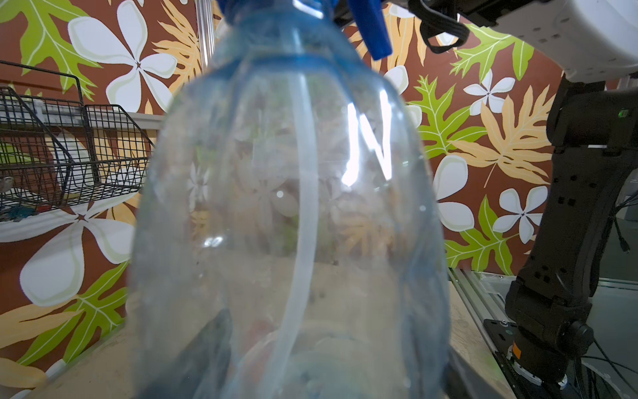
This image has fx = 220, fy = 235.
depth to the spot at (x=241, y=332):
4 inches.
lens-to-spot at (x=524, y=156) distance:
22 inches.
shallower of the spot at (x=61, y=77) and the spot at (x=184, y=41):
The spot at (x=61, y=77).
